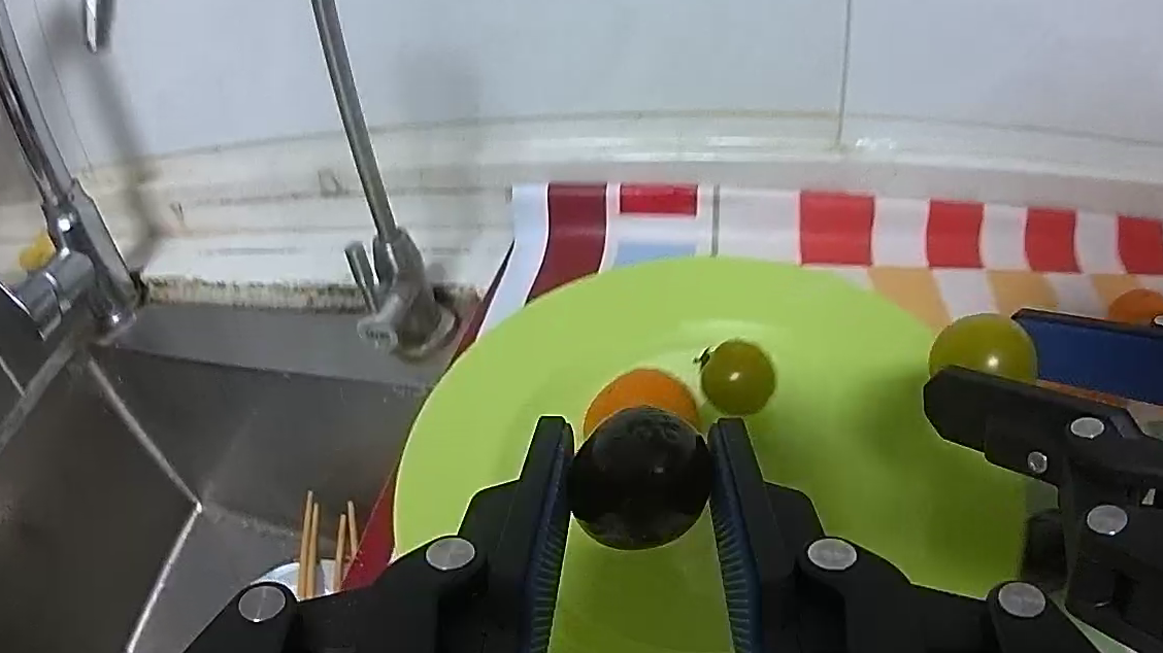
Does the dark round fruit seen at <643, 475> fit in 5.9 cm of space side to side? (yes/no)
Yes.
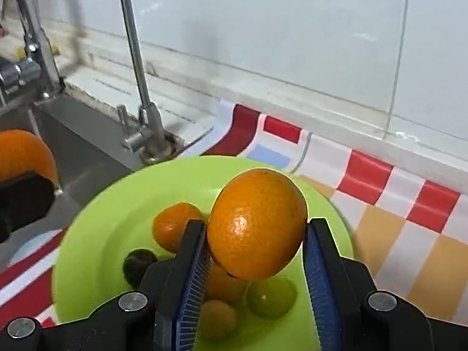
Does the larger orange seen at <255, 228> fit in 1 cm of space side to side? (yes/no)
No.
